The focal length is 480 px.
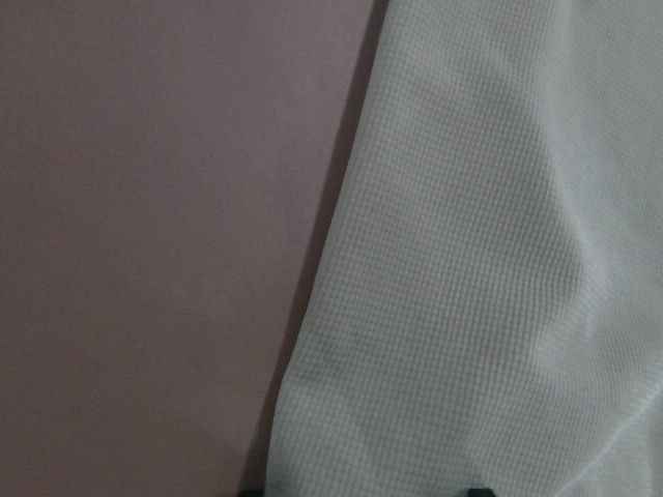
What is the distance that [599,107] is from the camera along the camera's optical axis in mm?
202

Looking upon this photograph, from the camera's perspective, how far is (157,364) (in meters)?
0.142

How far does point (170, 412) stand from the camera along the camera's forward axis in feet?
0.469

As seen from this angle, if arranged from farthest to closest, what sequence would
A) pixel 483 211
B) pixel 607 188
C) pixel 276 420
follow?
pixel 607 188 → pixel 483 211 → pixel 276 420

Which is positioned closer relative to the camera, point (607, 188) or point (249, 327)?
point (249, 327)

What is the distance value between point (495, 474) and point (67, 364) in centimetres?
14.0

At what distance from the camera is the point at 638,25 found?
0.694 feet

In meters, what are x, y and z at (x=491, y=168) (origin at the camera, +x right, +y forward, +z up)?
(0.058, 0.176, 0.030)

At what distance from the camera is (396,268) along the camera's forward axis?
16.5cm

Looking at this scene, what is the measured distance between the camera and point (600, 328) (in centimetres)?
19.0

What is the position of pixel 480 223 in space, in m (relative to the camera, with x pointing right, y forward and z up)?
(0.053, 0.174, 0.010)

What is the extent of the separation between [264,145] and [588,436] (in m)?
0.154

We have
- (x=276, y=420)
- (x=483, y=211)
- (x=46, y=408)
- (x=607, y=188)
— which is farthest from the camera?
(x=607, y=188)

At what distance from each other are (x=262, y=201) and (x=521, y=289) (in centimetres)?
9.6

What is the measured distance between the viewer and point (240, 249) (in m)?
0.151

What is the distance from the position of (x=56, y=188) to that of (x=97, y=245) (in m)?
0.019

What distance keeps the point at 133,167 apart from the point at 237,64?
46mm

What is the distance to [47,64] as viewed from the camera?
13.2 centimetres

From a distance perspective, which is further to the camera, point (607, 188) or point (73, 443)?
point (607, 188)

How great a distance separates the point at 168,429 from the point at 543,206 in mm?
147

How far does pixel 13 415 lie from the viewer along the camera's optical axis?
0.128m

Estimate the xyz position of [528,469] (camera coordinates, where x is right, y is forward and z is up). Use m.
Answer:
(0.068, 0.167, -0.076)

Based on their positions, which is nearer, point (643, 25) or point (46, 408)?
point (46, 408)
